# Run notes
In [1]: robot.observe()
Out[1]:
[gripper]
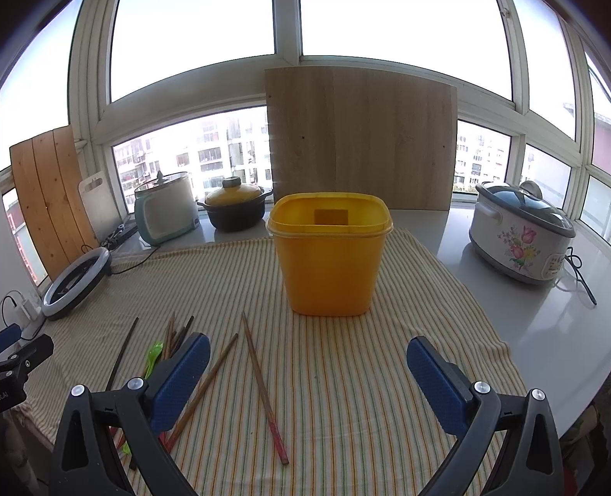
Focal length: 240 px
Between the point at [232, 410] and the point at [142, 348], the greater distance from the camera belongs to the point at [142, 348].
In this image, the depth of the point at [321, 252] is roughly 25.5 cm.
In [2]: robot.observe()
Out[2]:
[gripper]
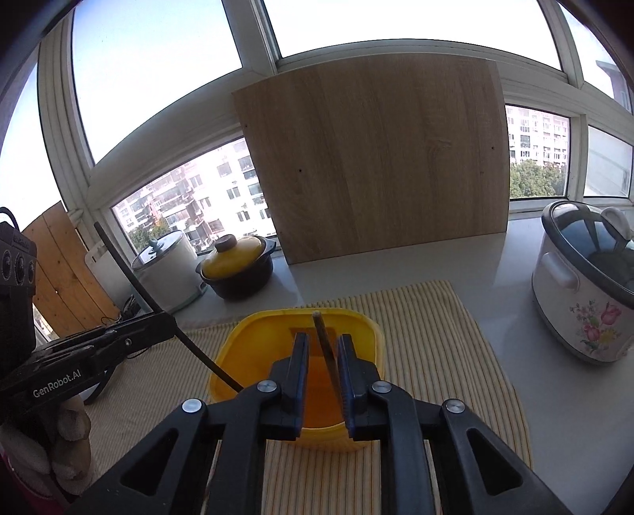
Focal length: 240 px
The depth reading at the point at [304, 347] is 10.9 cm.
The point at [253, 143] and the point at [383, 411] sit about 49.0 cm from each other.
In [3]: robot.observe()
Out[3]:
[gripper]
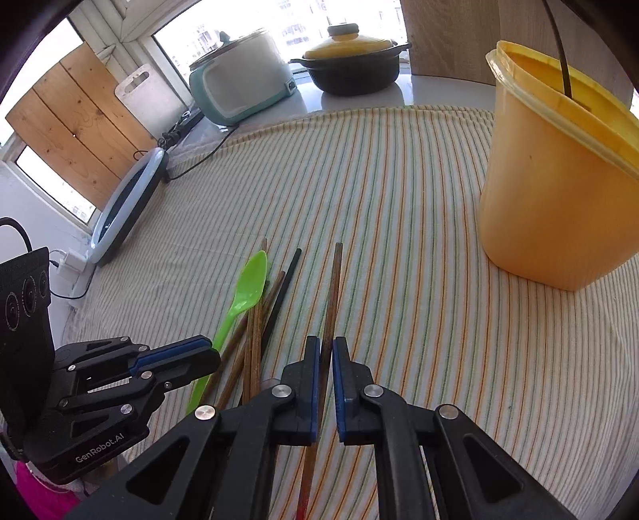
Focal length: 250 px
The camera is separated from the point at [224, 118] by 33.1 cm.
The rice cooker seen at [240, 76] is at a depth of 28.6 cm.
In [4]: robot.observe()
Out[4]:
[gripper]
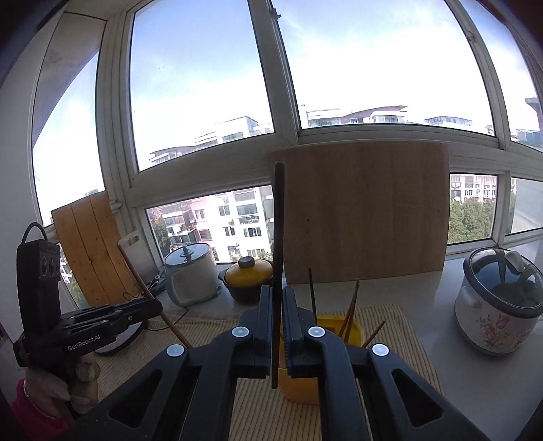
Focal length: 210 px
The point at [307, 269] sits 63.6 cm from the camera.
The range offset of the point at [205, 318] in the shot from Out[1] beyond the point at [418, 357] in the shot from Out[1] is 23.6 cm.
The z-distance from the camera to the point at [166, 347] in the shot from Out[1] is 26.1 cm.
